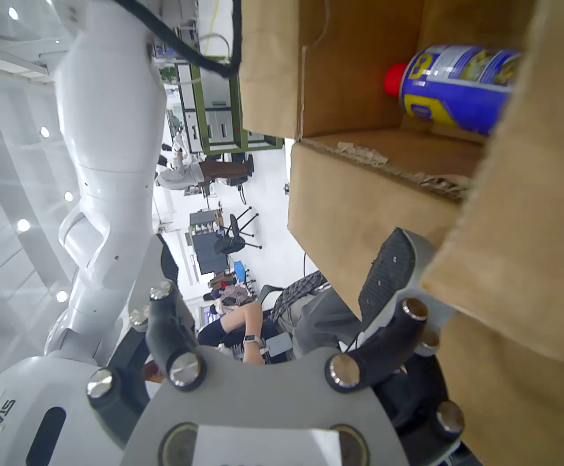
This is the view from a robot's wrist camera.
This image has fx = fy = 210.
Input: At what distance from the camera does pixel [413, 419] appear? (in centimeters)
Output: 6.1 centimeters.
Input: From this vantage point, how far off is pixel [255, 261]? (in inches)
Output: 148.9 inches.
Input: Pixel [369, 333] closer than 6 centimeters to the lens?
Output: No.
